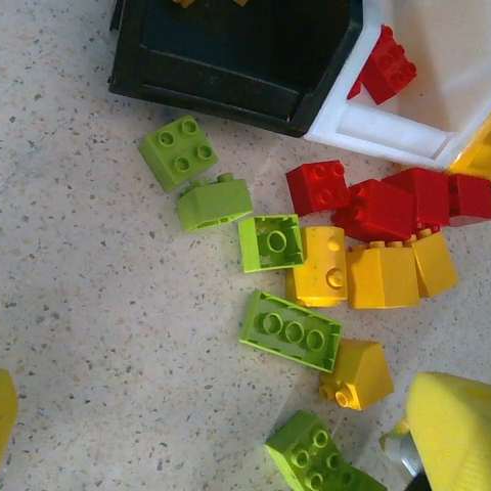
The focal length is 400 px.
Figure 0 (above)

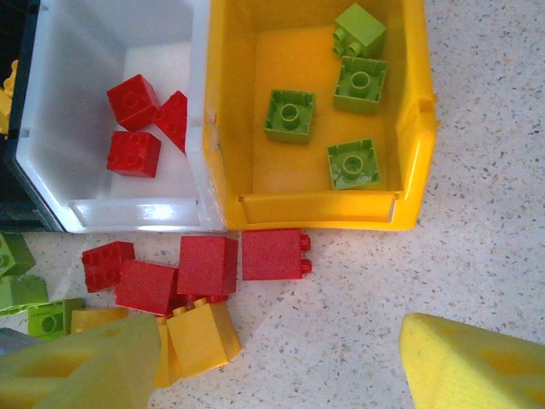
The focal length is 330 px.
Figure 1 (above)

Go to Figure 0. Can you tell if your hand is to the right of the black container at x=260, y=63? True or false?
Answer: False.
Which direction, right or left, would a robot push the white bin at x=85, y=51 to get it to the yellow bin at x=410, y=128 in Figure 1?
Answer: Right.
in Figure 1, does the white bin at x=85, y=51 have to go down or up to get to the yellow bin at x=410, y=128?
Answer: Down.
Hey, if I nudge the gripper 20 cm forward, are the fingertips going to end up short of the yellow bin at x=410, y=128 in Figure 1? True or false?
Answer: False.
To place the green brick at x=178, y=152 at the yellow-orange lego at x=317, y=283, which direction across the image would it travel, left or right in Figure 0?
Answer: Right.
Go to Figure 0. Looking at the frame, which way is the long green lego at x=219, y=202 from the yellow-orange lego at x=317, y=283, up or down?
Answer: Up.
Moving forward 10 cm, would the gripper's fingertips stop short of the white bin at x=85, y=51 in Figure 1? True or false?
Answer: True.
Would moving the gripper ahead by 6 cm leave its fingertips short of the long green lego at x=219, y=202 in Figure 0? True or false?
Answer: True.
